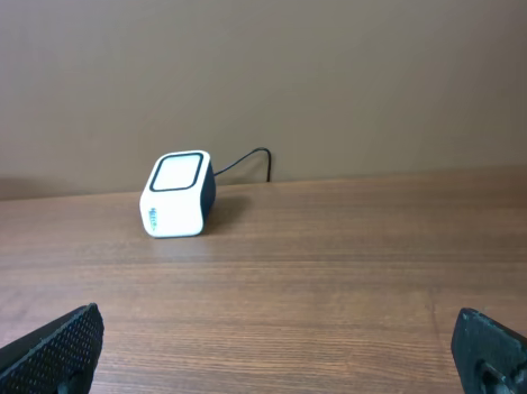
<question>State whether the white barcode scanner at pixel x=180, y=191 appears left or right of the gripper.</question>
<answer>left</answer>
<question>How much more must the gripper move forward for its fingers to be level with the white barcode scanner at pixel x=180, y=191? A rough figure will do. Say it as you would aloud.</question>
<answer>thirty-nine centimetres</answer>
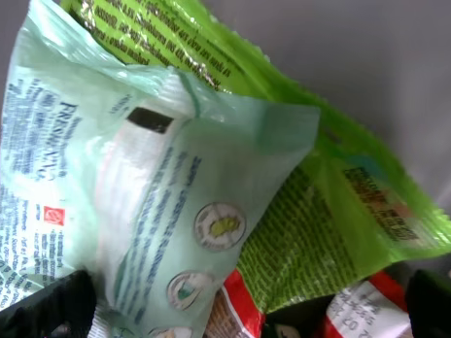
<question>State whether the bright green packet at pixel x=364, y=193 appears left or right of the gripper.</question>
<answer>right</answer>
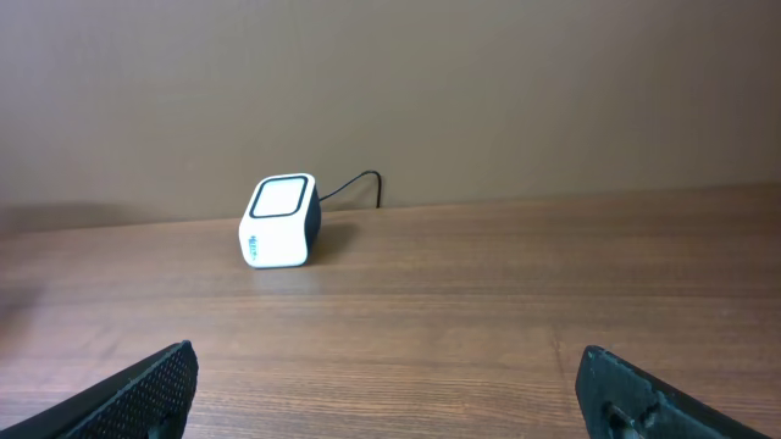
<question>State whether the white barcode scanner at pixel x=281, y=221 appears left or right of the gripper.</question>
<answer>left</answer>
